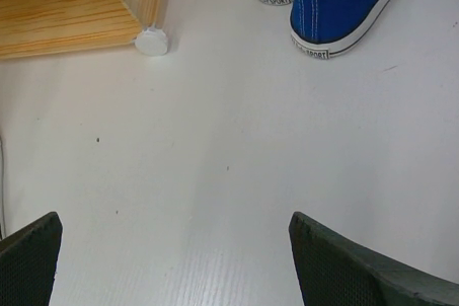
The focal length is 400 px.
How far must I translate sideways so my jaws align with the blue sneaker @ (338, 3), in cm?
right 13.3 cm

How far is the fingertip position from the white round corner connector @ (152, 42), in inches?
12.6 in

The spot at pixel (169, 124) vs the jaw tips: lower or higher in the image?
higher

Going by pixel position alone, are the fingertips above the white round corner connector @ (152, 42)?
no

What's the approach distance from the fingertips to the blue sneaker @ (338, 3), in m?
0.225 m

